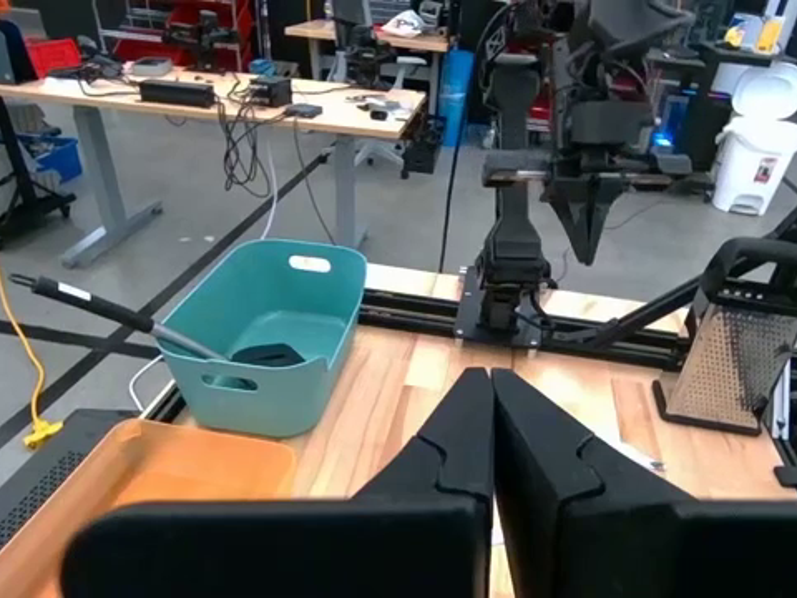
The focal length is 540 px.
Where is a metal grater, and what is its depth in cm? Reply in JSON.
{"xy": [752, 314], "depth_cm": 60.6}
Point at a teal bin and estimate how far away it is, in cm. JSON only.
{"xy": [279, 296], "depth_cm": 80.2}
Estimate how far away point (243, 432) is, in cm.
60.4
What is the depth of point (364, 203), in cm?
330.4
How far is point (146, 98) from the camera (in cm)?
200.9
